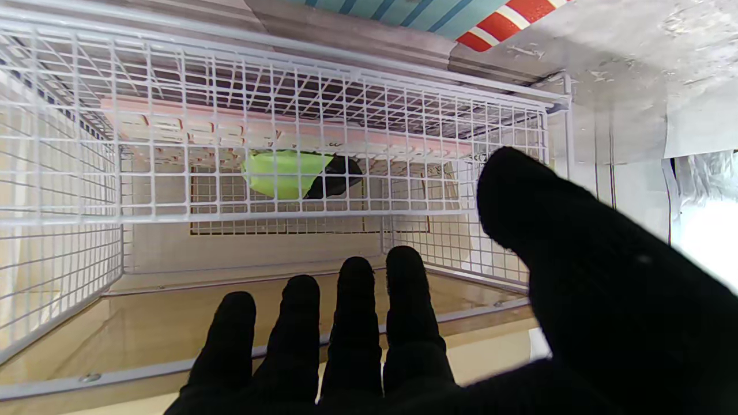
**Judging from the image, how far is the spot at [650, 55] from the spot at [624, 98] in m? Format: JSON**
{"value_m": 0.083}

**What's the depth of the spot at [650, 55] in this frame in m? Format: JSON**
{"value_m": 0.194}

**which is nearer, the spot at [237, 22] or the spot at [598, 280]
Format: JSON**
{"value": "spot at [598, 280]"}

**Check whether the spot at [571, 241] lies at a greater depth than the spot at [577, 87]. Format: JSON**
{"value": false}

